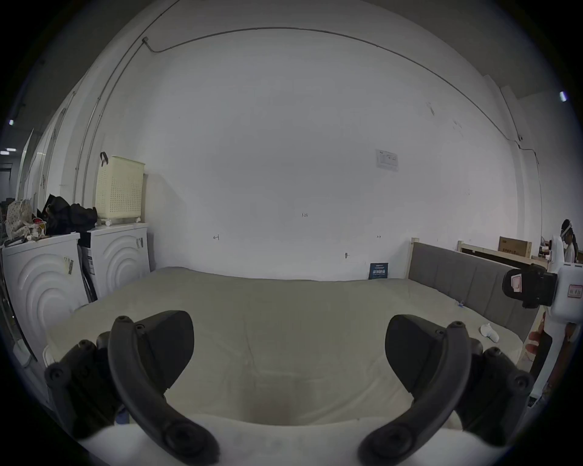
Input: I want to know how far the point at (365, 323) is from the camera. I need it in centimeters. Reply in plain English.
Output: The camera sees the point at (365, 323) at a depth of 65.5 centimeters.
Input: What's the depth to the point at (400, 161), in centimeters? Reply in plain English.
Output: From the lens, the point at (400, 161) is about 122.2 centimeters away.
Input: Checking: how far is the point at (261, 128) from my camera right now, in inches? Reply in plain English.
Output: The point at (261, 128) appears at a camera distance of 45.0 inches.
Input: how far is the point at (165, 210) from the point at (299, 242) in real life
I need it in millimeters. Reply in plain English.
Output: The actual distance between the point at (299, 242) and the point at (165, 210) is close to 1132 millimeters.
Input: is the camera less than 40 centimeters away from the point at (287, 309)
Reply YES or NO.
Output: NO.
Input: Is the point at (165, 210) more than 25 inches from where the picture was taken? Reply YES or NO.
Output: YES.
